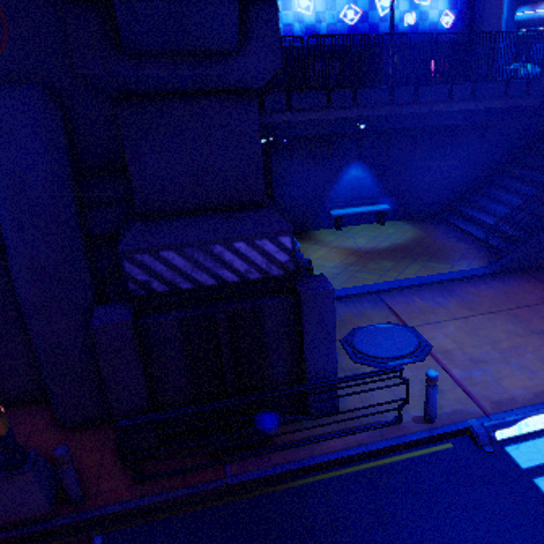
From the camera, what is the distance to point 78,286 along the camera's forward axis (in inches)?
379

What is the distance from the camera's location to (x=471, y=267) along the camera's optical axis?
16.1m

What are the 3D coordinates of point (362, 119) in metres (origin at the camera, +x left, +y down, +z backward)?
(-3.56, -5.74, -19.69)

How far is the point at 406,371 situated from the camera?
11159mm

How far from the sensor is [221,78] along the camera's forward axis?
8291 millimetres

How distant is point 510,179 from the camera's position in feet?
65.7

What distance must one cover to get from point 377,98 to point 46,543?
17328 millimetres

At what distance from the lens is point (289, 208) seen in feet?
67.2

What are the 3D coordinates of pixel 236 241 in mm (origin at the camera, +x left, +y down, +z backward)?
(549, -507, -9121)

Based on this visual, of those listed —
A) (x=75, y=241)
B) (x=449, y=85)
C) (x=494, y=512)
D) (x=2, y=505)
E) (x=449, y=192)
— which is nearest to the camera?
(x=494, y=512)

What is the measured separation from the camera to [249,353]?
9271 millimetres

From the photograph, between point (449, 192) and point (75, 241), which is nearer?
point (75, 241)

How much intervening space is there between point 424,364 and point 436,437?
2.41 m

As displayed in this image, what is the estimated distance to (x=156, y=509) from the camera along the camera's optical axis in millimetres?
8511

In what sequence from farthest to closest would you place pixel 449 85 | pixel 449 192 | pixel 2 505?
pixel 449 192 > pixel 449 85 > pixel 2 505

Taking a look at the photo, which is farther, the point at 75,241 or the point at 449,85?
the point at 449,85

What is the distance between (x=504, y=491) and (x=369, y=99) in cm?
1539

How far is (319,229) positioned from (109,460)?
529 inches

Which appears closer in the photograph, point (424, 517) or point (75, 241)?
point (424, 517)

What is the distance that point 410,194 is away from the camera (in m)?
21.1

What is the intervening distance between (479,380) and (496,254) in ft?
21.0

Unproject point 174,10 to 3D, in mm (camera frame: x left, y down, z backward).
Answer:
(1239, -3481, -7374)

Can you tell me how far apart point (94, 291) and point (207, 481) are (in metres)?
4.09
